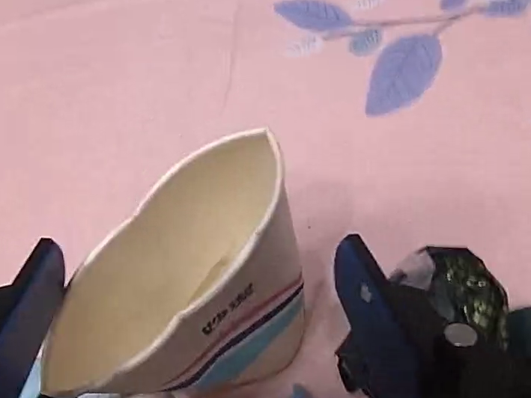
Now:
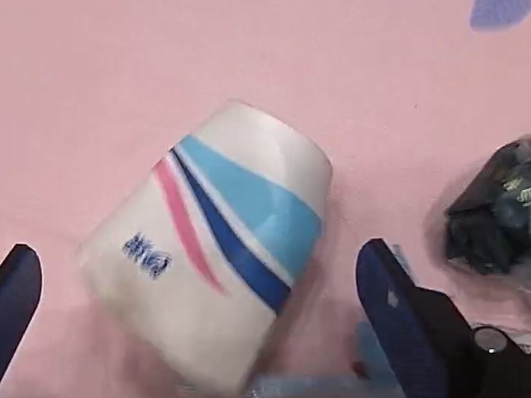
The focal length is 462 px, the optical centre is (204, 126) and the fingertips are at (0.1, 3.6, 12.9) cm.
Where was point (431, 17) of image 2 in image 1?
[321, 114]
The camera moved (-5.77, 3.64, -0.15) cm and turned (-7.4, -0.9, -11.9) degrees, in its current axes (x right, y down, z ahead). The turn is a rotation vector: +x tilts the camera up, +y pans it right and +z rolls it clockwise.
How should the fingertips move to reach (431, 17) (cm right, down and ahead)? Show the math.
Same point in image 1: (321, 114)
Lens distortion: too large to triangulate
Depth ≈ 22.0 cm
Right of the camera ≈ 12.1 cm
Down from the camera ≈ -5.8 cm
From the fingertips = (right, down, depth) - fingertips = (12.1, -5.8, 22.0) - (0.1, 3.6, 12.9) = (12.0, -9.4, 9.1) cm
Between the fingers? no
